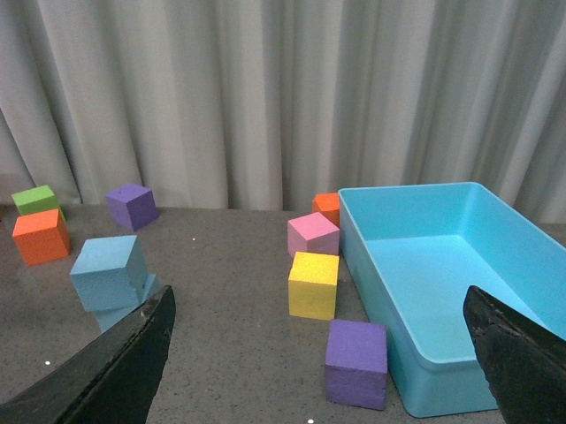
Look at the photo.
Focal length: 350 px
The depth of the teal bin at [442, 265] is twenty-two inches.
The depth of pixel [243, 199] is twenty-nine inches.
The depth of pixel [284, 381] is fifteen inches.
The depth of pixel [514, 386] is three inches.
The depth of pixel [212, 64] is twenty-four inches.
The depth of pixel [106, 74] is twenty-three inches.
